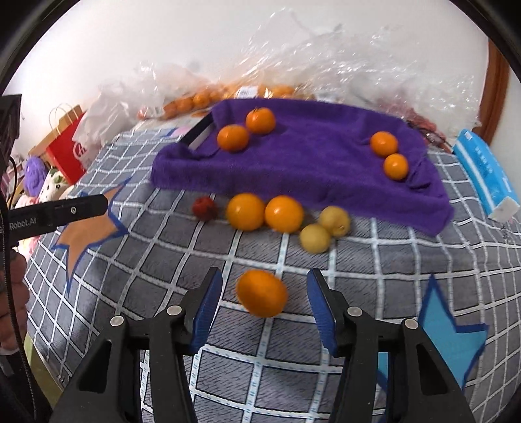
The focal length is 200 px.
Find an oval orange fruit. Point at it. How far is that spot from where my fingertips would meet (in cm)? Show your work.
Where the fingertips would meet: at (265, 276), depth ≈ 12.9 cm
Oval orange fruit: at (263, 294), depth ≈ 12.2 cm
Forward = object depth - fingertip depth = 12.2 - 12.9 = -0.7 cm
Right of the fingertips ≈ -0.2 cm
Down from the fingertips ≈ 1.0 cm
Straight-line distance = sqrt(forward^2 + right^2 + down^2) = sqrt((-0.7)^2 + (-0.2)^2 + 1.0^2) = 1.2 cm
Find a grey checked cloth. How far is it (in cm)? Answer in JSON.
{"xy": [257, 370], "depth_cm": 10.5}
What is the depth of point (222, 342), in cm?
11.9
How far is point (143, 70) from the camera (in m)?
0.25
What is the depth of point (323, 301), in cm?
8.3
